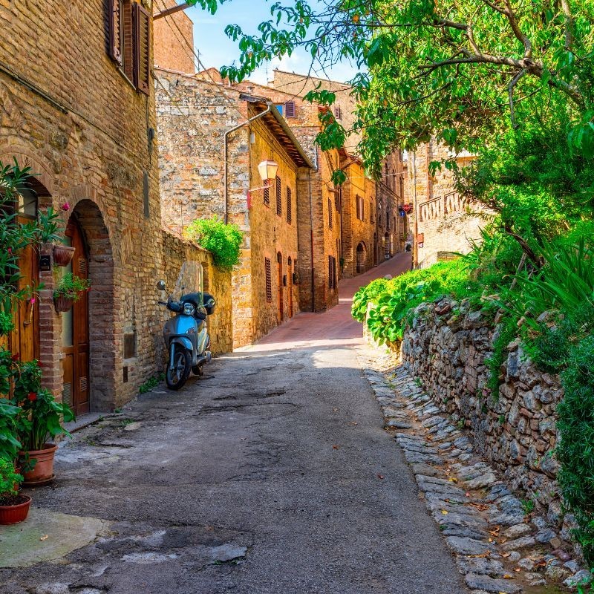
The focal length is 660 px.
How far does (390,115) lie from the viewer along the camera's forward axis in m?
6.62

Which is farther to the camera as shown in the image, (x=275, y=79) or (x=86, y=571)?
(x=275, y=79)

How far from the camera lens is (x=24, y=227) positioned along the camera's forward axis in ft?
14.2

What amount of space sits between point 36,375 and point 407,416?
13.6 feet

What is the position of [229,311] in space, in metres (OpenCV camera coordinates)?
(-1.59, 0.34, 15.67)

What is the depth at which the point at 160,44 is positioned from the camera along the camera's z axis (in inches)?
1006

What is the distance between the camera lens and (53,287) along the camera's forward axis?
6.09 m

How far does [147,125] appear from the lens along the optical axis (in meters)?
9.41

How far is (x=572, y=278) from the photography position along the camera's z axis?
4.20 meters

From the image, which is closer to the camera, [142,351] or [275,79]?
[142,351]

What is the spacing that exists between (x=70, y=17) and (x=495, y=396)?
5434mm

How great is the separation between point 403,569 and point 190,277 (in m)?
9.26

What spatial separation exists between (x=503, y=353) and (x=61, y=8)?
519 cm

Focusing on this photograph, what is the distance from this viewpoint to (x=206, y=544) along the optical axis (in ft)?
11.5

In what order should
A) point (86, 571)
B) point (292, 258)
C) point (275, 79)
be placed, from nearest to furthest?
point (86, 571) → point (292, 258) → point (275, 79)

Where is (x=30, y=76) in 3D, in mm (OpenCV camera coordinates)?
(-2290, -1889, 5680)

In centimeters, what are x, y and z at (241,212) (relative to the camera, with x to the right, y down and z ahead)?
(-143, -218, 1711)

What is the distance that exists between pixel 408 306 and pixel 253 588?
8.55 m

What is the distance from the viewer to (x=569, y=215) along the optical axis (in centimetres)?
566

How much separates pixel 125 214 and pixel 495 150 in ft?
14.8

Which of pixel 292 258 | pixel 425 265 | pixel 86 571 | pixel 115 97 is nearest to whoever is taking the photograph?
pixel 86 571

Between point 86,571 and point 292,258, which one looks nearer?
point 86,571

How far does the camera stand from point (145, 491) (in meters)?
4.47
